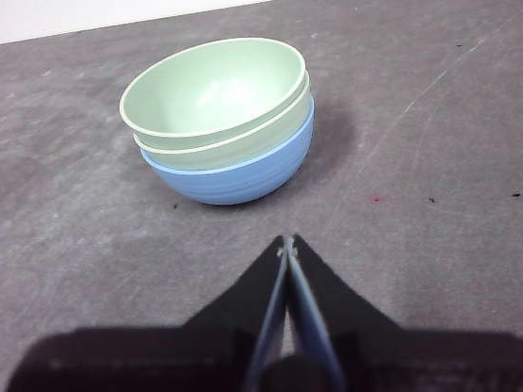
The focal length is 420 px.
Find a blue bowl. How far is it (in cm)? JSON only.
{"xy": [237, 184], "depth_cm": 28.6}
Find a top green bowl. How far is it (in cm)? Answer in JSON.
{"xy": [212, 90], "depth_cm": 37.9}
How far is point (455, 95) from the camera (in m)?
0.386
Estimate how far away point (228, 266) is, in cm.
28.2
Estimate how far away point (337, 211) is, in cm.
30.2
